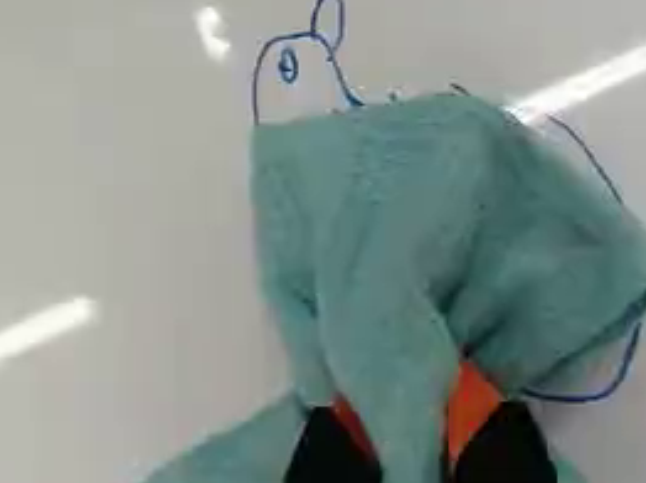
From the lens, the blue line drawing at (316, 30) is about 26.7 cm away.
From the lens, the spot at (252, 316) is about 23.6 cm away.
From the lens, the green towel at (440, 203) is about 15.1 cm away.
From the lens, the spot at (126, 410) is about 23.7 cm away.
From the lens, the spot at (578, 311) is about 15.7 cm away.
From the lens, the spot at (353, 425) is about 14.2 cm away.
